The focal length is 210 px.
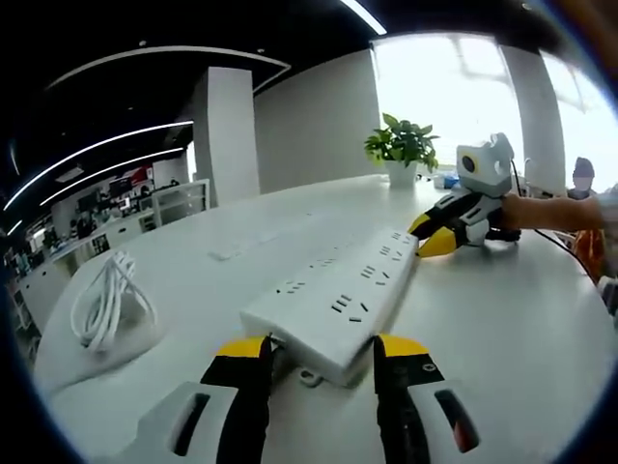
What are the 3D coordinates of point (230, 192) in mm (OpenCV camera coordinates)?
(-1112, -643, 2348)

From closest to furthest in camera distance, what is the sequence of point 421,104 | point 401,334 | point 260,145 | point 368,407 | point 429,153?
point 368,407 → point 401,334 → point 429,153 → point 421,104 → point 260,145

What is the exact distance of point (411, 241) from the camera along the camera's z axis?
0.749 ft

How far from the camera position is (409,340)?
91mm

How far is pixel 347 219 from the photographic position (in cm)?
42.2

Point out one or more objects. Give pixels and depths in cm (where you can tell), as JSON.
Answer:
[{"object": "coiled white cable", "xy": [108, 302]}, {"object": "white power strip", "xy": [338, 295], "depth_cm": 13.5}, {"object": "white counter", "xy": [513, 319]}, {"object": "potted plant", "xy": [402, 147], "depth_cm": 78.8}]

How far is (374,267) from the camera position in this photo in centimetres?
17.1

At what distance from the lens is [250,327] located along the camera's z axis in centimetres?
12.3

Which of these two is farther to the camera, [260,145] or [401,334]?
[260,145]

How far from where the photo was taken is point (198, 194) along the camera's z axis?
1.209 metres

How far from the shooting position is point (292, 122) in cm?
271.2

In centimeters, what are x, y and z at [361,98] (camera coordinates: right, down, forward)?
(52.9, -180.6, 202.8)

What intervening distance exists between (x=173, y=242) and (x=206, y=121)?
243.2cm

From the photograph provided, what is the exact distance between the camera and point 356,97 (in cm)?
205.4

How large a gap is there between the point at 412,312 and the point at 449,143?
7.749 feet

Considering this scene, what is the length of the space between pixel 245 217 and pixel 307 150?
254.7cm

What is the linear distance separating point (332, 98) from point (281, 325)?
291.4 centimetres

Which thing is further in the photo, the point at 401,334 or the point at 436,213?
the point at 436,213
